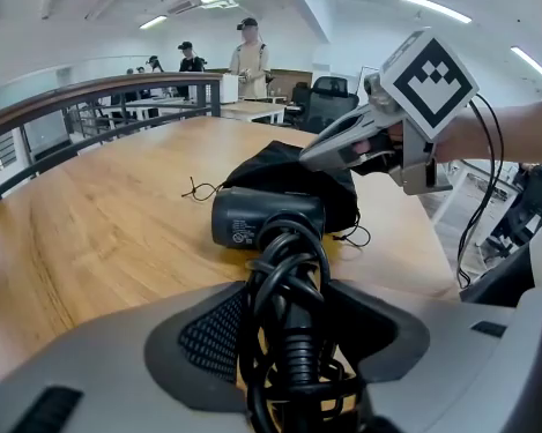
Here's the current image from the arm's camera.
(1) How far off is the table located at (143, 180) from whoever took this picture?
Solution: ~0.306 meters
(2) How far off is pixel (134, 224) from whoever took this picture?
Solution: ~0.220 meters
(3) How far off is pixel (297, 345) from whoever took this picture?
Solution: ~0.073 meters
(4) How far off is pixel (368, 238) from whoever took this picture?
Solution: ~0.239 meters
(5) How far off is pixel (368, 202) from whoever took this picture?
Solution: ~0.313 meters
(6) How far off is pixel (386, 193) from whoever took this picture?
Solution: ~0.350 meters
